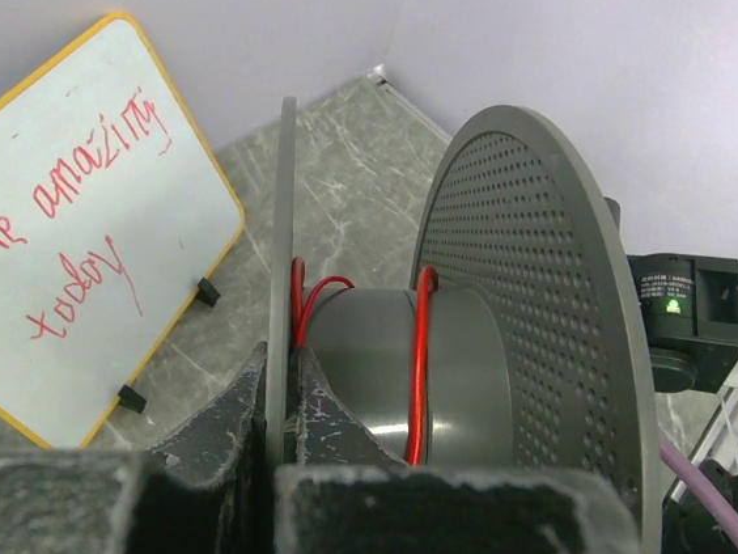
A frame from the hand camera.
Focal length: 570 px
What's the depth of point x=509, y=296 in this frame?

Approx. 16.2 centimeters.

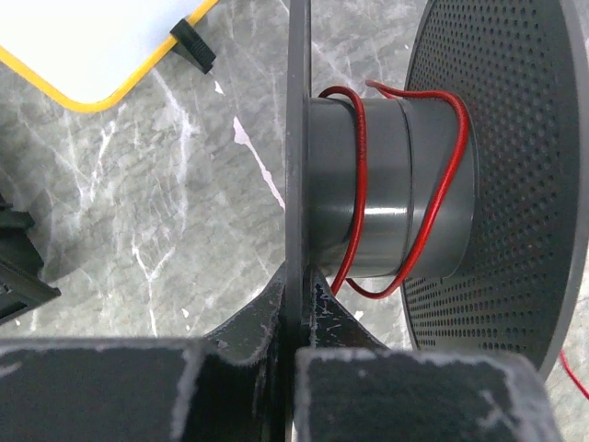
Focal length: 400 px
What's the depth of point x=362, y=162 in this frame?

Approx. 13.8 centimeters.

